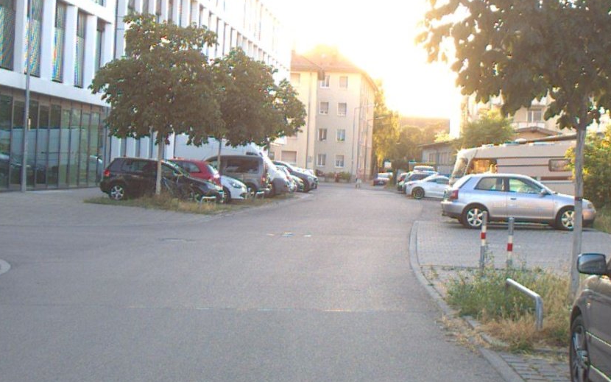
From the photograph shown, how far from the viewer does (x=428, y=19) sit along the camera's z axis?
11638 millimetres

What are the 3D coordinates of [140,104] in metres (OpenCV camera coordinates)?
(-5.03, -2.52, 36.35)

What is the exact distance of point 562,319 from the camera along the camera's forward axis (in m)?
11.1

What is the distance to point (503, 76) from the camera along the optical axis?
39.2 ft

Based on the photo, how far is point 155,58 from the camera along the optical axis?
36462 millimetres

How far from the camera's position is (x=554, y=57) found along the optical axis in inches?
451

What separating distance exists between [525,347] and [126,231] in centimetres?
1805

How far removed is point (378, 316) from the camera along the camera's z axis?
13.2m

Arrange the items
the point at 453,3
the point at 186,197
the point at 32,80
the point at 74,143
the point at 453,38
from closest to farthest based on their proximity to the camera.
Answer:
1. the point at 453,38
2. the point at 453,3
3. the point at 186,197
4. the point at 32,80
5. the point at 74,143

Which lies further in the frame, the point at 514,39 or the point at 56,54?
the point at 56,54

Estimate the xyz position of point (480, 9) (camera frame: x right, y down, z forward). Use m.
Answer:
(1.63, -1.62, 11.08)

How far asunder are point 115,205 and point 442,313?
80.3 feet

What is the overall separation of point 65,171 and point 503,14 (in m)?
46.6

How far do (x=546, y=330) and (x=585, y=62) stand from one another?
2453mm

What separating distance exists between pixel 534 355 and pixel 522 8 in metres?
3.00

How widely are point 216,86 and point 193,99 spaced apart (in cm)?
155

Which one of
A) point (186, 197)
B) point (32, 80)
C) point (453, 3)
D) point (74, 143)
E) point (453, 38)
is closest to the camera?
point (453, 38)

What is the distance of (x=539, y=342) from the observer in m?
10.8

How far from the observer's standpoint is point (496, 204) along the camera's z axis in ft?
104

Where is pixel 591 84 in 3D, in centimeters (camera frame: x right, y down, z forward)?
(280, -100, 1163)

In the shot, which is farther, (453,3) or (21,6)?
(21,6)

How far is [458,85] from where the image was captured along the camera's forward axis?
460 inches

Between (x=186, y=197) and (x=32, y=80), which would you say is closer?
(x=186, y=197)
